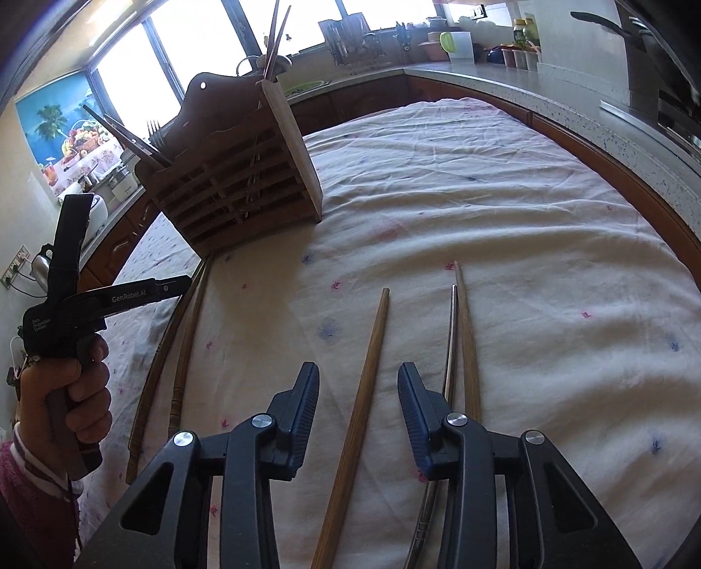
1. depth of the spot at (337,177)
28 cm
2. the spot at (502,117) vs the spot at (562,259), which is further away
The spot at (502,117)
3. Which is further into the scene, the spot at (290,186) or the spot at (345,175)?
The spot at (345,175)
